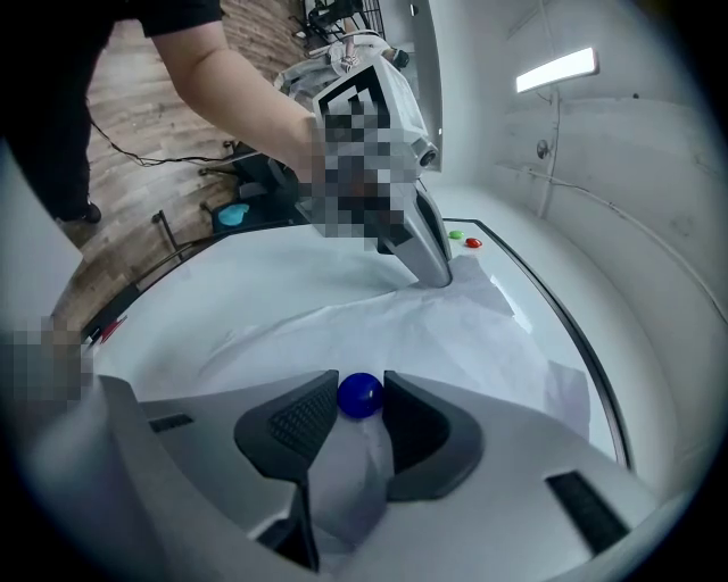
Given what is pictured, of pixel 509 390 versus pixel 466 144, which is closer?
pixel 509 390

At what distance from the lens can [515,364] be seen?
0.108 metres

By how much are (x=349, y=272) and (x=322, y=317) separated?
0.092 m

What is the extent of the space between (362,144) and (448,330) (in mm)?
155

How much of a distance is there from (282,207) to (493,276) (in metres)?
1.396

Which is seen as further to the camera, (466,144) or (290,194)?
(466,144)

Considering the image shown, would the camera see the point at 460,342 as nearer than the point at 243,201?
Yes

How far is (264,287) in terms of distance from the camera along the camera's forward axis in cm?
23.6

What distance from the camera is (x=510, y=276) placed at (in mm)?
192

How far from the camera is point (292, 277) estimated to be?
0.247m

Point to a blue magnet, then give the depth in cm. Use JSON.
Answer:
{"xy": [361, 397], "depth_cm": 9.6}

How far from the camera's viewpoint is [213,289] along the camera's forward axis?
0.254m

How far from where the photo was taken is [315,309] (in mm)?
177

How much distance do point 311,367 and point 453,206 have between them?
2185mm

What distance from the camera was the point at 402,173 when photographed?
0.121m

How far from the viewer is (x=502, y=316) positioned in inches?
5.28

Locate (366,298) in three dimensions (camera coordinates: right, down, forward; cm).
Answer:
(0.2, 1.0, 18.8)

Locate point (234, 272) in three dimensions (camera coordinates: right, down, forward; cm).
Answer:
(-26.3, -3.5, 29.6)
